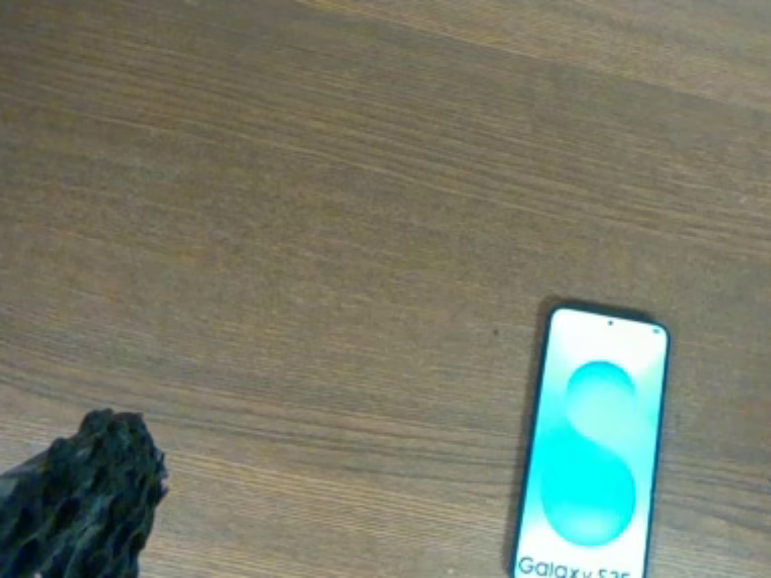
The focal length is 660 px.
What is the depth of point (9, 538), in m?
0.068
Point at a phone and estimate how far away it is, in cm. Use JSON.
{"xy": [598, 413], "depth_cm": 38.2}
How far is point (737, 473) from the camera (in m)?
0.392
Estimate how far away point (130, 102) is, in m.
0.399
